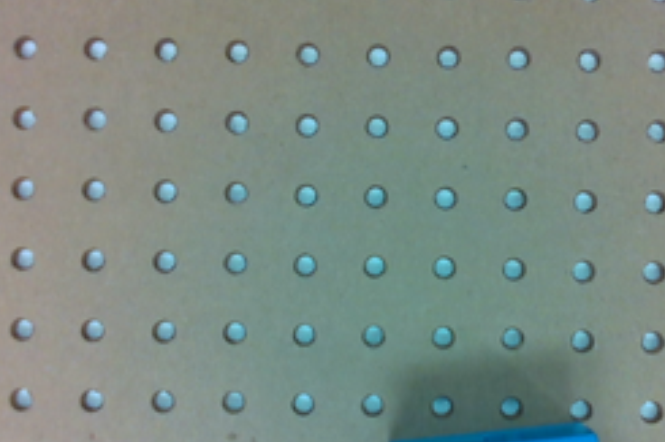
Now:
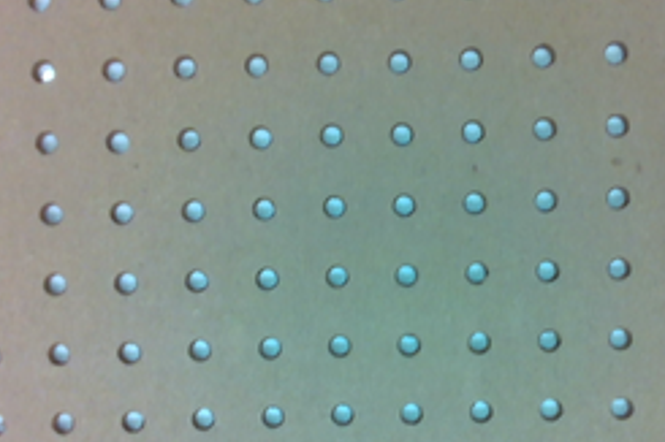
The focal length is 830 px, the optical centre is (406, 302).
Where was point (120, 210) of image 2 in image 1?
out of view
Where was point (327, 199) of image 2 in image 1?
out of view
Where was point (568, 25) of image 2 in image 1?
[189, 304]
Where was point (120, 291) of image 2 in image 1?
out of view
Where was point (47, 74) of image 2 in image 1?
out of view
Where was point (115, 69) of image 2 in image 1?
out of view
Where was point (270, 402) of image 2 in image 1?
out of view
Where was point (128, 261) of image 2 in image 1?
out of view
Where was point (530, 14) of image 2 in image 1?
[152, 291]
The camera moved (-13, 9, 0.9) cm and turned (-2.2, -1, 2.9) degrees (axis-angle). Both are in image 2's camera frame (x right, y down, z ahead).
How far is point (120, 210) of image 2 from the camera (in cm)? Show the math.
Same point in image 1: out of view, so can't triangulate
Depth: about 30.0 cm
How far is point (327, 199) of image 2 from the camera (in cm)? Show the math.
Same point in image 1: out of view, so can't triangulate
Depth: about 29.8 cm
